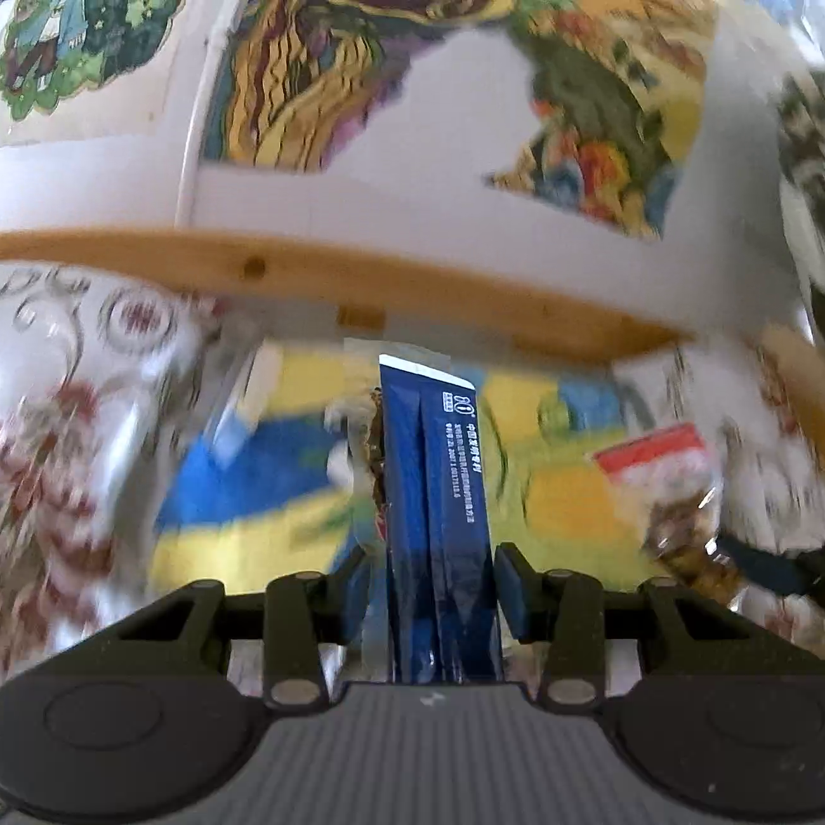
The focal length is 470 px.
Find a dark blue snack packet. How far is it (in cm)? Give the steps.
Pixel: (434, 483)
Edges: (388, 521), (487, 515)
Apparent size = sqrt((487 - 388)^2 + (521 - 515)^2) = 99 px
True size: about 3.2 cm
Depth = focal length * true size / apparent size = 470 * 3.2 / 99 = 15.2 cm
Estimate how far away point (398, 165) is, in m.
0.414
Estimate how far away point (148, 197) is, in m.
0.365
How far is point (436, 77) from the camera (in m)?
0.364
